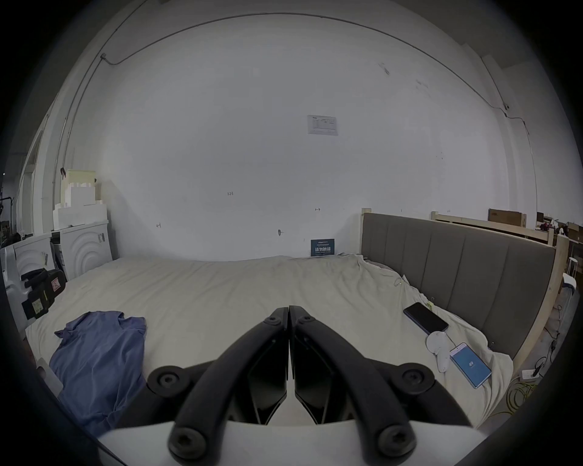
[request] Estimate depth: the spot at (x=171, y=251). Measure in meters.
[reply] 1.155
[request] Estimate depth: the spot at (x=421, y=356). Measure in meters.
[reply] 0.282
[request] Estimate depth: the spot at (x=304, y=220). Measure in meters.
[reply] 1.208
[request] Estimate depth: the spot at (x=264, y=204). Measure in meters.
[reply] 1.168
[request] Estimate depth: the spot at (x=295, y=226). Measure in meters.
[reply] 1.210
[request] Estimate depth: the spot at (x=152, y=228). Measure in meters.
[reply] 1.115
